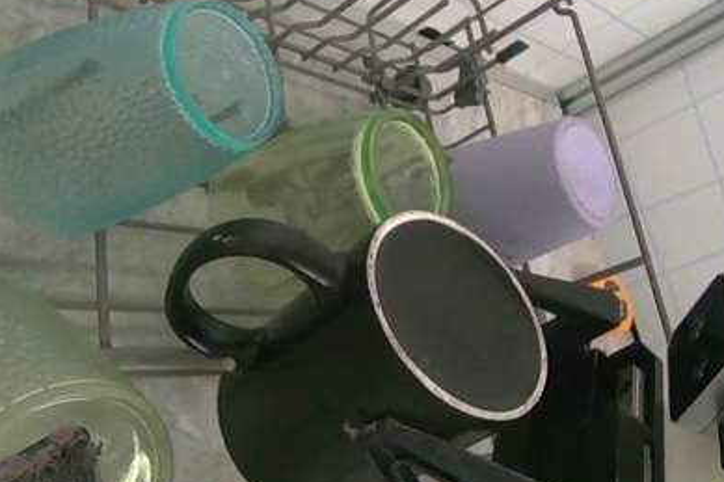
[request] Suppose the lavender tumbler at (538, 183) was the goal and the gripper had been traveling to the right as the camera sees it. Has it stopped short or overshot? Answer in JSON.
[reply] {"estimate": "stopped short"}
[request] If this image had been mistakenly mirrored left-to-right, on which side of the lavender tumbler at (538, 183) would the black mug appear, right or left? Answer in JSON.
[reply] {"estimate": "right"}
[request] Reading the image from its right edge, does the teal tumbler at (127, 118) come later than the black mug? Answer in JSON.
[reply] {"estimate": "yes"}
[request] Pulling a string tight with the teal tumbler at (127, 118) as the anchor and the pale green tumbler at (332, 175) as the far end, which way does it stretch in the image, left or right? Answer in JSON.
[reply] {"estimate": "right"}
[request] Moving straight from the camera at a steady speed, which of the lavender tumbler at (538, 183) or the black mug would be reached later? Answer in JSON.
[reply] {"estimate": "the lavender tumbler"}
